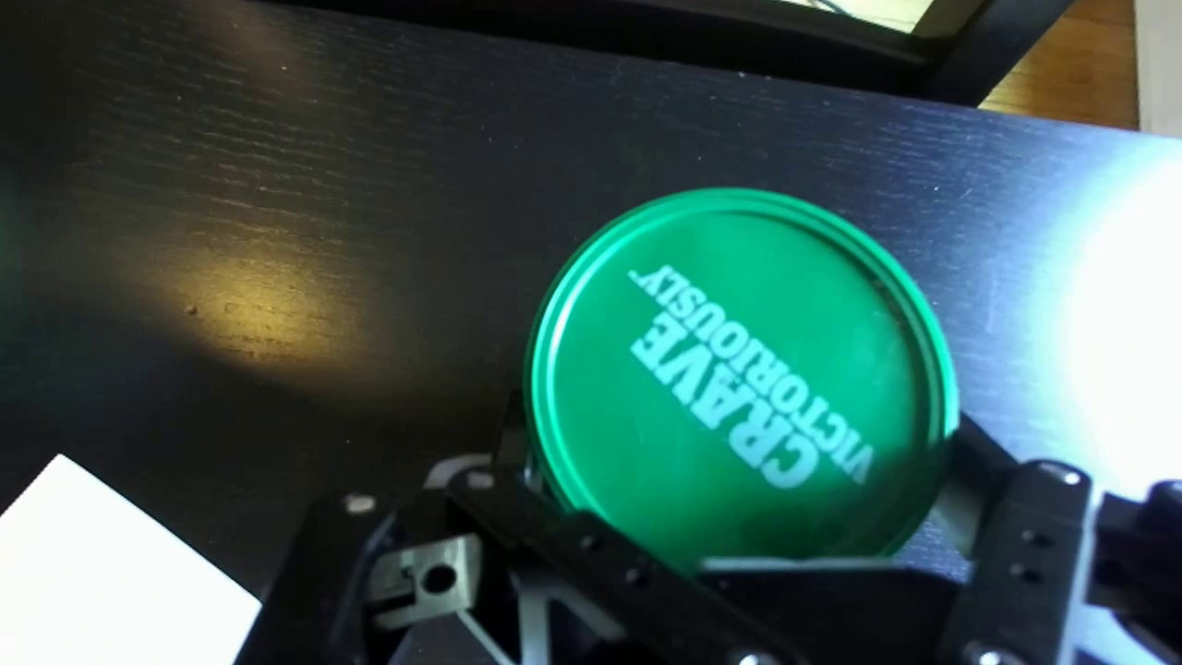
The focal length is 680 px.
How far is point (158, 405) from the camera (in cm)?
25.5
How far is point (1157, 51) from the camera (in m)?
1.369
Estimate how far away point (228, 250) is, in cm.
26.8
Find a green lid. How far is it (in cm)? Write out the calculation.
Location: (741, 381)
Endpoints: (526, 392), (949, 359)
Apparent size = sqrt((949 - 526)^2 + (392 - 359)^2) = 424 px
Physical size ≈ 9.0 cm
Distance = focal length * physical size / apparent size = 680 * 9.0 / 424 = 14.4 cm
